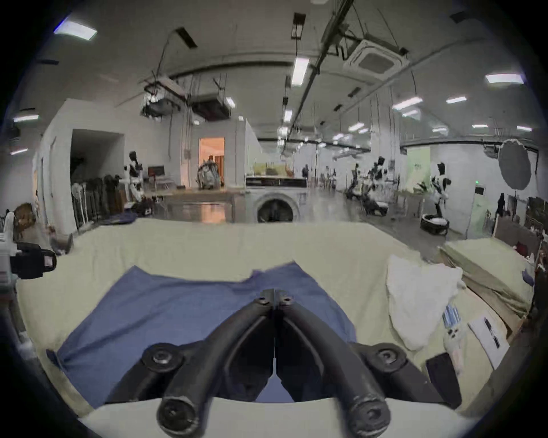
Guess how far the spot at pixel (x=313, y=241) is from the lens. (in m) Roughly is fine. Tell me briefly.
It's 0.7 meters away.
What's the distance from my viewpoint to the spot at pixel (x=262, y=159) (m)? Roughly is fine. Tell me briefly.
It's roughly 7.8 meters from the lens.
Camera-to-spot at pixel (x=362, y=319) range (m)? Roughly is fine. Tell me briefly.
I'd say 0.3 meters.
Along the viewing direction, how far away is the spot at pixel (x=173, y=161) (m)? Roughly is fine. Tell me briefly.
5.2 meters or so.
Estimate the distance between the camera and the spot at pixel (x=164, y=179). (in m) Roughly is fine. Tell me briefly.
Close to 4.9 meters.
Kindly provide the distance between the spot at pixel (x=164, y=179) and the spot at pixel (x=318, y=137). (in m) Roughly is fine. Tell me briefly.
Looks like 7.2 meters.
